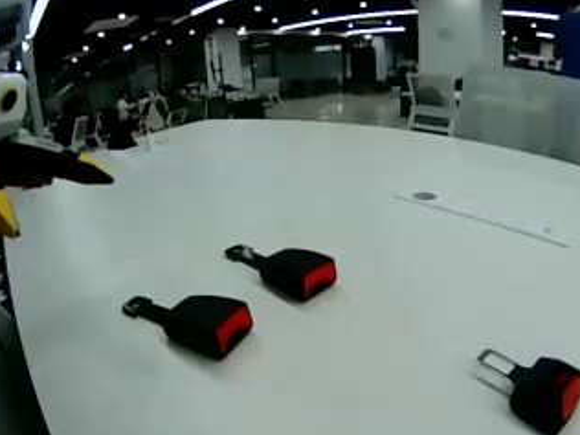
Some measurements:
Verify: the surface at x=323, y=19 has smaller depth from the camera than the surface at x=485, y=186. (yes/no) No
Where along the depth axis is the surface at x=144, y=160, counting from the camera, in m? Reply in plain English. From the viewpoint of this photo, the surface at x=144, y=160 is 1.164 meters away.
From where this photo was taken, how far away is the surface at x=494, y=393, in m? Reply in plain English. The surface at x=494, y=393 has a depth from the camera of 0.230 meters.
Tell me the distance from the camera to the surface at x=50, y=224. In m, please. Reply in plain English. The depth of the surface at x=50, y=224 is 0.694 meters.
